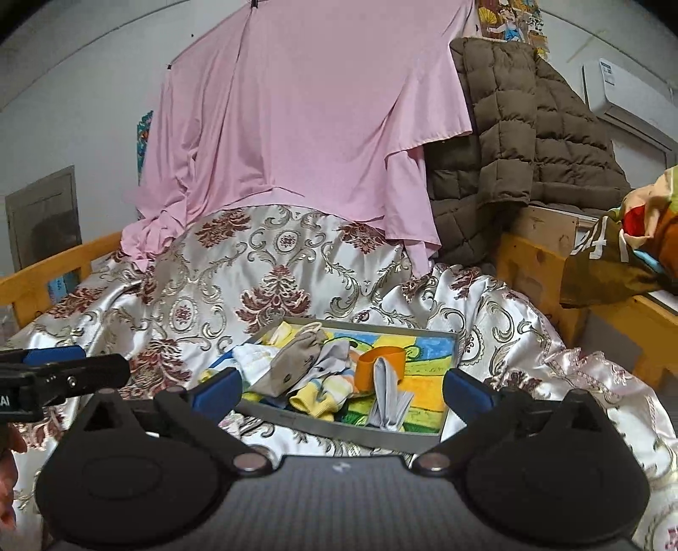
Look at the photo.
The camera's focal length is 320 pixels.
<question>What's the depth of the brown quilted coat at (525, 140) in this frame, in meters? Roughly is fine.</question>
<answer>0.51m from the camera.</answer>
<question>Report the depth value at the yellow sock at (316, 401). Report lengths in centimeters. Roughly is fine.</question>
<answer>Looks like 38cm.</answer>
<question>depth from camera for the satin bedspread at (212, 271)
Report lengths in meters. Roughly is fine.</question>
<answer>About 0.66m.</answer>
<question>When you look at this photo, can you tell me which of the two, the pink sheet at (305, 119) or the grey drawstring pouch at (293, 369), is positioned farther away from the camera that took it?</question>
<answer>The pink sheet sits farther back.</answer>
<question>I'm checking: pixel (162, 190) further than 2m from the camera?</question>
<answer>nope</answer>
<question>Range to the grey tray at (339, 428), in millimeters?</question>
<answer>Around 334mm.</answer>
